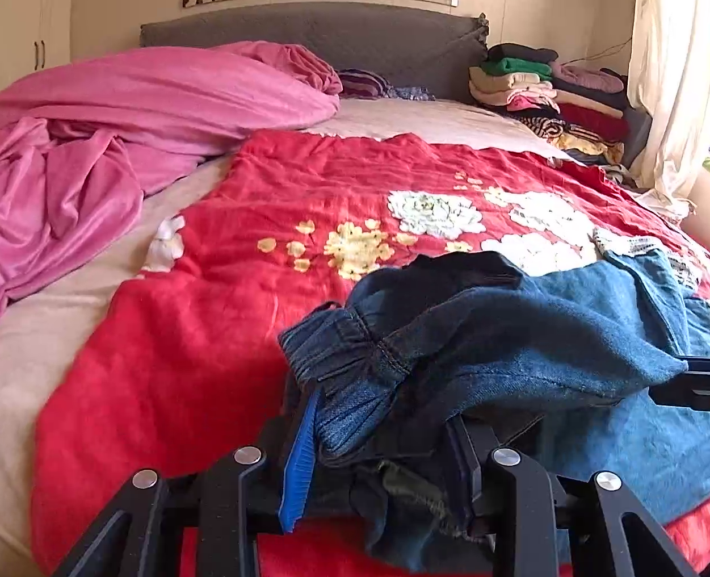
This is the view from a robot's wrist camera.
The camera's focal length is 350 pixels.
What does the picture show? Black gripper jaws are handling blue denim clothing on a bed with a red floral cloth, with a pink blanket and a pile of folded fabrics further back.
How much distance lies between the grey headboard seen at (319,36) and the point at (454,362), point to point? [centimeters] A rough figure will do. Use a full sentence. The distance separating the grey headboard seen at (319,36) and the point at (454,362) is roughly 217 centimeters.
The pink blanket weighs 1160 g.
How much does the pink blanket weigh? The pink blanket weighs 1160 g.
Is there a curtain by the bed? Yes, on the right.
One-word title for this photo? Laundry
